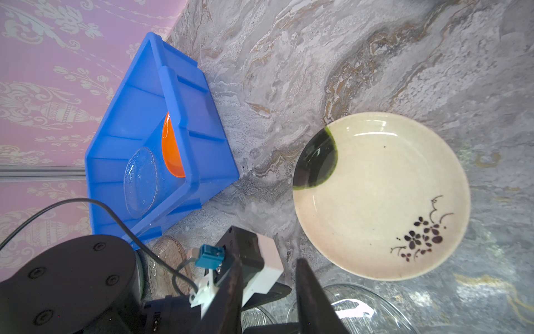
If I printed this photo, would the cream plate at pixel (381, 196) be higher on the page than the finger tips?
yes
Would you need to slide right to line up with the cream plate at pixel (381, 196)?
yes
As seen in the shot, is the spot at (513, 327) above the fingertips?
no
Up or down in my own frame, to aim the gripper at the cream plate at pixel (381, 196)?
down
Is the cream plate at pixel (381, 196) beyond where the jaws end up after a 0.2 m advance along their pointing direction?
no
